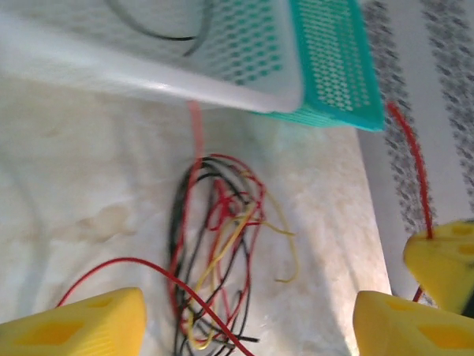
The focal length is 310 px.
**Question:** What do the fingertips have to move, sideways, up/down and forward/back, to reach the white basket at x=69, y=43? (Unit: centimetres)
**Answer:** Move the gripper 8.2 cm to the left, 7.2 cm up and 8.5 cm forward.

